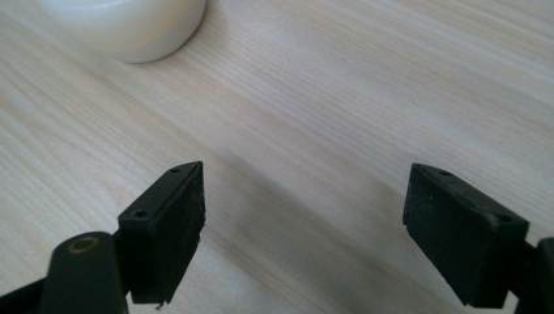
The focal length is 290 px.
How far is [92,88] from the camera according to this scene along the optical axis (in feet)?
0.447

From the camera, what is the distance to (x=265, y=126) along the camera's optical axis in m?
0.123

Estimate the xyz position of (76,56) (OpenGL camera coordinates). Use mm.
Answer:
(-100, 50, -141)

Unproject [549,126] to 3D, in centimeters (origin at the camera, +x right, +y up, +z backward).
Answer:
(10.6, 1.2, -11.0)

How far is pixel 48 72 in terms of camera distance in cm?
14.1

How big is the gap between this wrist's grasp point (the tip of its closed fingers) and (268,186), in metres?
0.015

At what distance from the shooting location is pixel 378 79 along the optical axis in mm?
121

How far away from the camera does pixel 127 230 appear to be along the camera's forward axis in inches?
2.43

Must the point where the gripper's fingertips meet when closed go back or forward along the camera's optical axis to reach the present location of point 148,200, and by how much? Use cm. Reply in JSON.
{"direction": "back", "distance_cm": 4.3}

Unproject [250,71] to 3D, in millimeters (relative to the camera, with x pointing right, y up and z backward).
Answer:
(-12, 38, -128)

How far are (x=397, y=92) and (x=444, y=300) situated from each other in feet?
0.269

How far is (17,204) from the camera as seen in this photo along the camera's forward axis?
13.0 centimetres

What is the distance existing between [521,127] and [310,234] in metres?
0.093

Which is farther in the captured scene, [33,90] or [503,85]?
[33,90]

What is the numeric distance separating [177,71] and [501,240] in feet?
0.434

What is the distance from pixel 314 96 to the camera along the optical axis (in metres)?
0.123

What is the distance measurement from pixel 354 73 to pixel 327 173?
45 mm

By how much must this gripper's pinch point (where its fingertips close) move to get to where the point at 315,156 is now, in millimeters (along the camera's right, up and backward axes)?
(7, 7, -6)

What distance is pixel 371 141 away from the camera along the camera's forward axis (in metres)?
0.116

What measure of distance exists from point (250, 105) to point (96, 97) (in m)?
0.076

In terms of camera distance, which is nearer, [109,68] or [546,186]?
[546,186]

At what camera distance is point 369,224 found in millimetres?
111

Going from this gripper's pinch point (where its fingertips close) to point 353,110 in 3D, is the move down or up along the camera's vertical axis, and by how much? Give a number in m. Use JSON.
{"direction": "up", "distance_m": 0.026}

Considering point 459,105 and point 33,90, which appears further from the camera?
point 33,90

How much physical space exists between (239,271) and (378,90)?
0.094m
